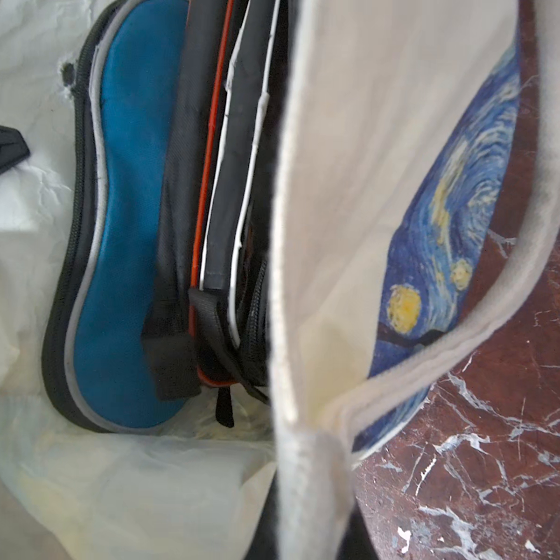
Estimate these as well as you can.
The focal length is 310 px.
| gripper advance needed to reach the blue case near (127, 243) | 9.1 centimeters |
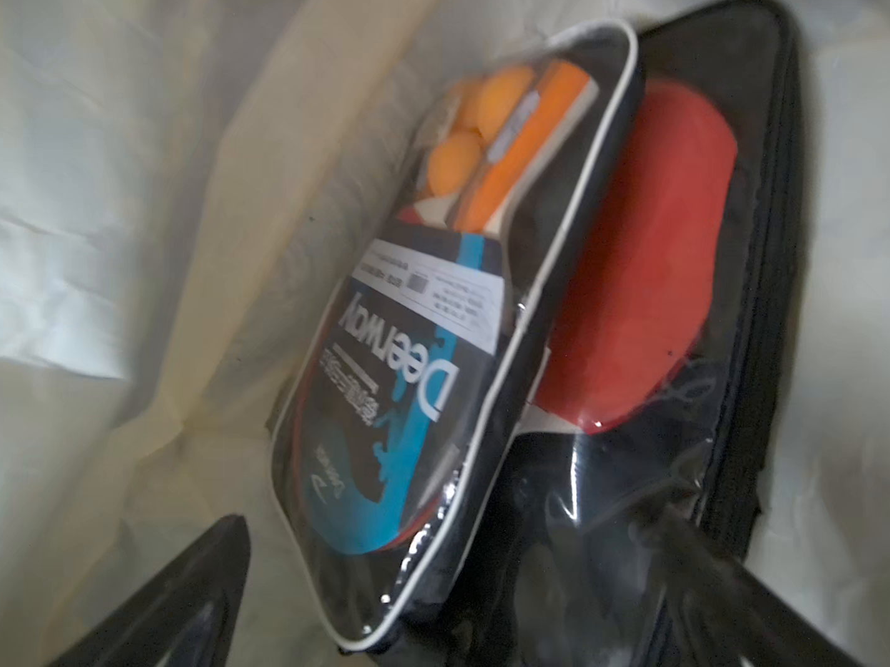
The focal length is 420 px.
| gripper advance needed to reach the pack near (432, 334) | 9.2 centimeters |
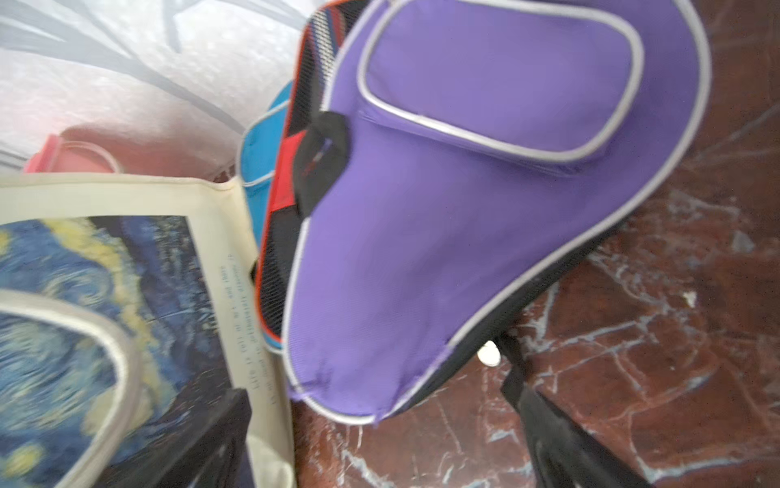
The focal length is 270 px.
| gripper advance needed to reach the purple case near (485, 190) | 8.3 centimeters |
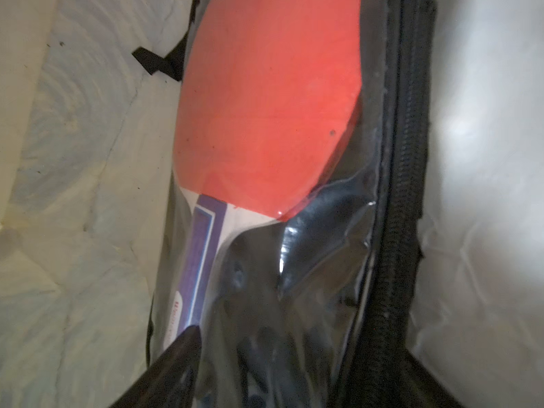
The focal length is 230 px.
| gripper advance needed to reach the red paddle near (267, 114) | 3.8 centimeters |
